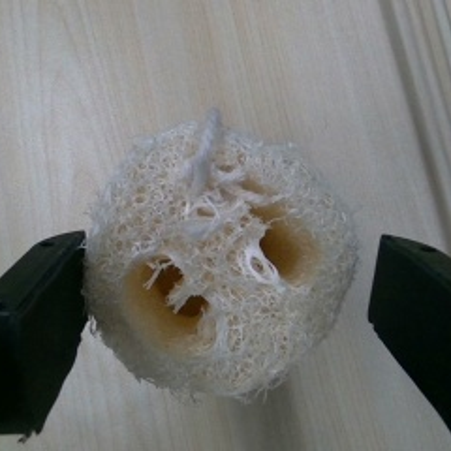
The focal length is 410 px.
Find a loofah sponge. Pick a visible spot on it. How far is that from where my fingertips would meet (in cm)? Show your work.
Where the fingertips would meet: pixel (221, 249), depth ≈ 11.2 cm
Loofah sponge: pixel (218, 262), depth ≈ 8.9 cm
Ahead = object depth - fingertip depth = 8.9 - 11.2 = -2.3 cm
Right of the fingertips ≈ -0.2 cm
Down from the fingertips ≈ 0.2 cm
Straight-line distance = sqrt(ahead^2 + right^2 + down^2) = sqrt((-2.3)^2 + (-0.2)^2 + 0.2^2) = 2.3 cm
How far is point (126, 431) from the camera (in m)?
0.166
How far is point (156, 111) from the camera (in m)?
0.173
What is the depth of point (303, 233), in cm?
8.7
